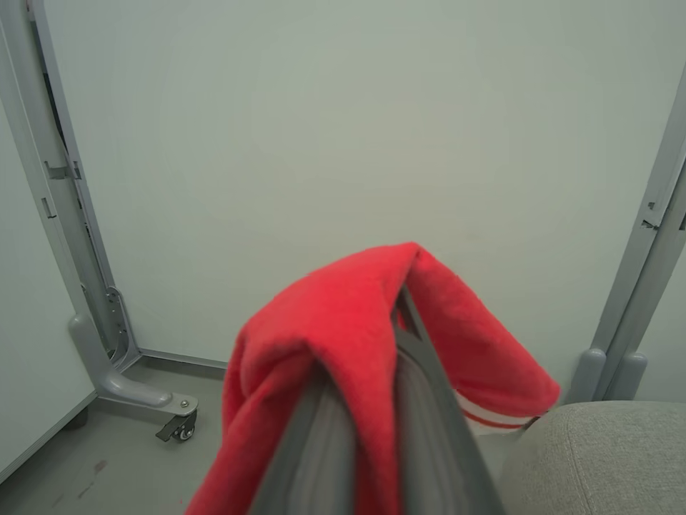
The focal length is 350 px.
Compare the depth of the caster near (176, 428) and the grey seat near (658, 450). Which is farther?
The caster
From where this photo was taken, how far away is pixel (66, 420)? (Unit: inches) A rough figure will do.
26 in
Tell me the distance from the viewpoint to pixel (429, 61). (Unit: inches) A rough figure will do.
19 in
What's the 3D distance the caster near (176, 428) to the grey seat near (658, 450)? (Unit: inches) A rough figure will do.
29 in
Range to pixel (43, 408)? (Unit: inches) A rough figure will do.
24 in
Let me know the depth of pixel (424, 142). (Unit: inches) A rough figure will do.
20 in
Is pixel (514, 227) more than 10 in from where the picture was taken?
Yes
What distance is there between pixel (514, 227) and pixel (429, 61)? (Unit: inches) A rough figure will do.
11 in
